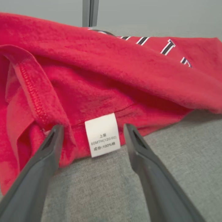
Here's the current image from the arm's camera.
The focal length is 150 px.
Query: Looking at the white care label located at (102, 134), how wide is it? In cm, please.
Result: 2.5 cm
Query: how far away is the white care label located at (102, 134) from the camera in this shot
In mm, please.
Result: 118 mm
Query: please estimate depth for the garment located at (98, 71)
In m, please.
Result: 0.112 m
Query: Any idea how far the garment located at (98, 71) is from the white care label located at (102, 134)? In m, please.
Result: 0.048 m
